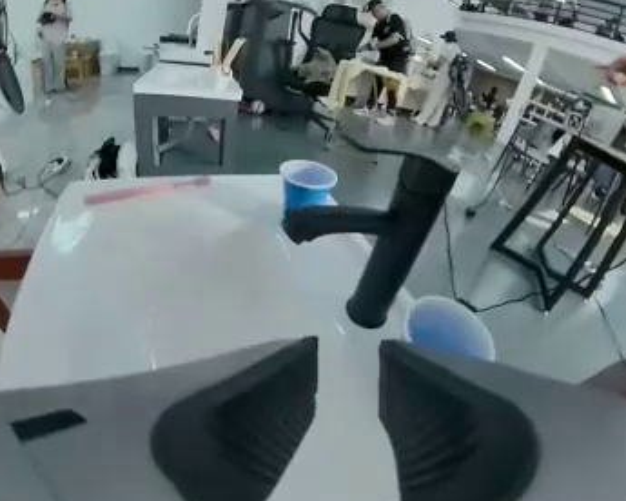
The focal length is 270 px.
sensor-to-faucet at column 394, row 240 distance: 212 millimeters
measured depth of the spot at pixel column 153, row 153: 974 millimeters
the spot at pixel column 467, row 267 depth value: 1192 millimeters
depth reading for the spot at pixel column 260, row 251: 332 millimeters
